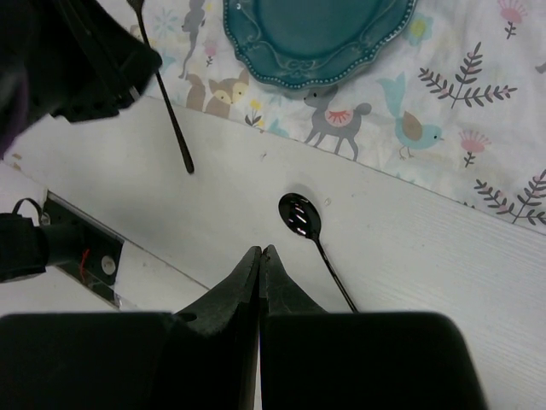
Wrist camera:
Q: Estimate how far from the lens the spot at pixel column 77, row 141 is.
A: ~20.9 inches
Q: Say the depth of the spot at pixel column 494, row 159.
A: ~10.8 inches
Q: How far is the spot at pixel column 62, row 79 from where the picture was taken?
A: ~7.9 inches
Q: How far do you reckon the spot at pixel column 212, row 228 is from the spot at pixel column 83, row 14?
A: ~10.4 inches
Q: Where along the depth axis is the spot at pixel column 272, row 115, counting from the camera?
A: ~14.4 inches
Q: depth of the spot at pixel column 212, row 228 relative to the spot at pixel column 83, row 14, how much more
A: ~8.7 inches
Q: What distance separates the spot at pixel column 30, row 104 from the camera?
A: ~7.4 inches
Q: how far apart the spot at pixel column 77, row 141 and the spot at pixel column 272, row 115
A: ~13.9 inches
